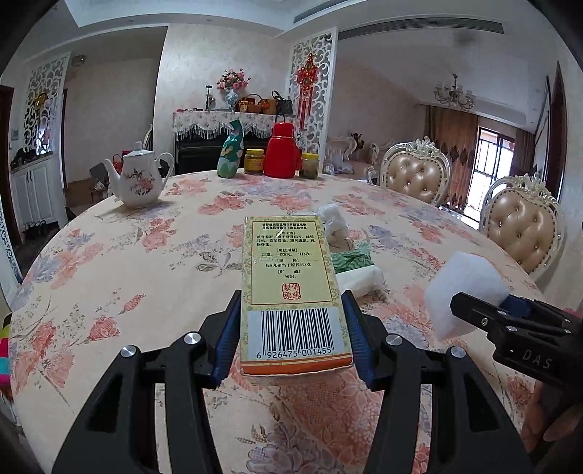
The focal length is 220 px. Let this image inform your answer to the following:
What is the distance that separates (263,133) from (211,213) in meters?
2.433

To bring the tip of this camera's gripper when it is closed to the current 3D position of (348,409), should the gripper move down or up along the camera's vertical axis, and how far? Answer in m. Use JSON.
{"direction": "down", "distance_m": 0.100}

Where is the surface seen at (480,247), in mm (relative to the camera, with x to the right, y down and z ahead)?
(550, 19, 492)

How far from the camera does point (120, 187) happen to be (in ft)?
1.408

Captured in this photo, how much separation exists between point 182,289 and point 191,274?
0.115 feet

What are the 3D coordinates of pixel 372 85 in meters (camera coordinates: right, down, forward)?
(1.557, -3.084, 3.461)

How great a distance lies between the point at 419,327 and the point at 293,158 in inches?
32.82

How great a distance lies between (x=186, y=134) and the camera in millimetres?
2041

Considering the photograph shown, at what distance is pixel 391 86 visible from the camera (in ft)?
12.135

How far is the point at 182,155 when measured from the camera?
2.059m

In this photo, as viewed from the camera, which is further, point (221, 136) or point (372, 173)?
point (372, 173)

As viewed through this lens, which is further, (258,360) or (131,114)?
(131,114)

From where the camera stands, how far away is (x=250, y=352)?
8.5 centimetres

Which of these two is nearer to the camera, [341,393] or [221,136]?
[341,393]

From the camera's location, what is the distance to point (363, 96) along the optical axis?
3493 mm

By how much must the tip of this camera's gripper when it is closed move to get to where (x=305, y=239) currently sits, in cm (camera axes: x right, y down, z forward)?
(0.8, -3.6, 0.4)

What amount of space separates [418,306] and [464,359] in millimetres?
237

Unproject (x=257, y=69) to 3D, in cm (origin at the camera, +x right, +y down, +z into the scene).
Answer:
(-48.8, -234.0, 238.1)

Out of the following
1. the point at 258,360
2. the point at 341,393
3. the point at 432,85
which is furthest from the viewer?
the point at 432,85

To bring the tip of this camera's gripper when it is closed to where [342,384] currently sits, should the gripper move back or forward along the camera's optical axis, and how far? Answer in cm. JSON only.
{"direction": "forward", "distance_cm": 3.2}

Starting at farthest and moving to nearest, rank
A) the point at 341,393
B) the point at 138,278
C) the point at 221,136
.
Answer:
the point at 221,136
the point at 138,278
the point at 341,393

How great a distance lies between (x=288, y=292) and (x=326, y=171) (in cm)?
276.5

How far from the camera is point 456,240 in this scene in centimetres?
52.1

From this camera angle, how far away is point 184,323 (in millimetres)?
203

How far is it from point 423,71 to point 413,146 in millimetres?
3059

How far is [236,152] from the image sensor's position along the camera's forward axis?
0.819m

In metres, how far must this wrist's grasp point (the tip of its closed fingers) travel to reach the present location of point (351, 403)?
0.111
